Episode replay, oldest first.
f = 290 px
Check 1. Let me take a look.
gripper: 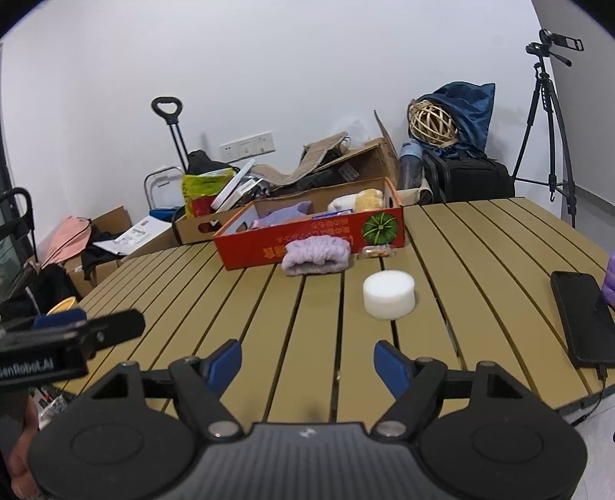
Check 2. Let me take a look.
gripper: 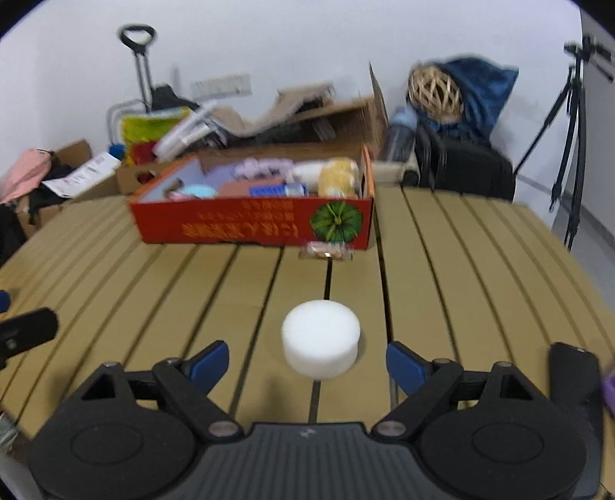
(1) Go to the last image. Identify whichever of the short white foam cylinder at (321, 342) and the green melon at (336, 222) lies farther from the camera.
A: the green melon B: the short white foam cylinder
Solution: A
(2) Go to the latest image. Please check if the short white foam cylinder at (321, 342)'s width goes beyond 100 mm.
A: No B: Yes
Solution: A
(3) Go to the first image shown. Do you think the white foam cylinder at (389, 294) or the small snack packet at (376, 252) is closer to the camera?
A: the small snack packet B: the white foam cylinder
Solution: B
